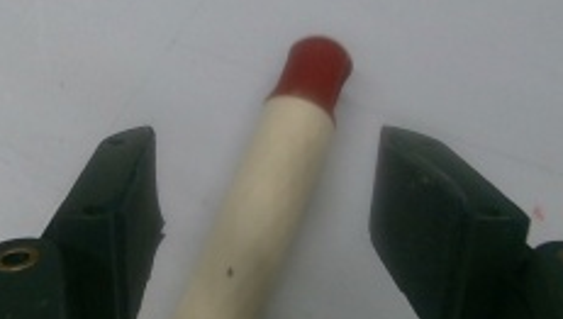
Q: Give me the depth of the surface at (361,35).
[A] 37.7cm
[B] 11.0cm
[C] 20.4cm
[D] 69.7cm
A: C
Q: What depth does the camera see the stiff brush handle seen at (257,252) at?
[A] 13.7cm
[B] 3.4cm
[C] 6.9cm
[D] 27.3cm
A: A
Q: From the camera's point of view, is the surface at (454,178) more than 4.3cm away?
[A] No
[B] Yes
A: B
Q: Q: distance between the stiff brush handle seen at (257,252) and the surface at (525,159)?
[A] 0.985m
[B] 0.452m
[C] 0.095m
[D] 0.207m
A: C
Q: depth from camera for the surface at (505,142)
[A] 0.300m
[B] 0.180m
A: B
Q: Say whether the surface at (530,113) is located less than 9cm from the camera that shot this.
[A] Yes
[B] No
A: B
